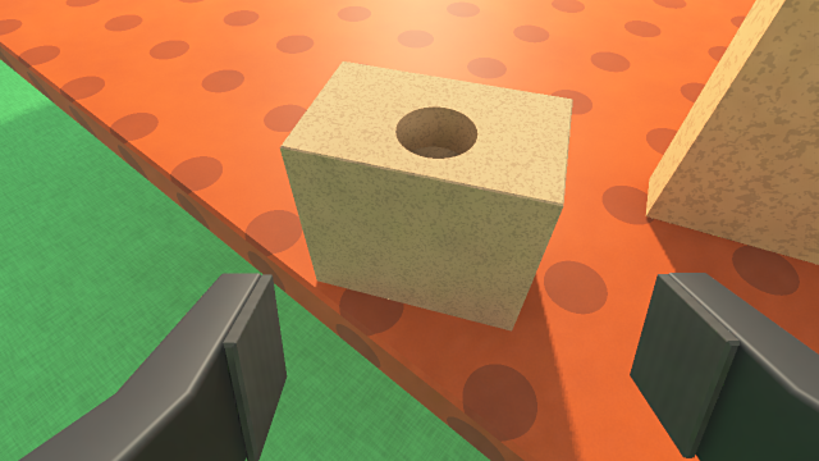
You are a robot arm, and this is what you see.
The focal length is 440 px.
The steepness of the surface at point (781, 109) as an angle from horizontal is 90 degrees.
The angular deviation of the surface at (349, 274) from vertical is 0 degrees.
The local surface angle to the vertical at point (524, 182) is 90 degrees.
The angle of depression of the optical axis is 51 degrees.
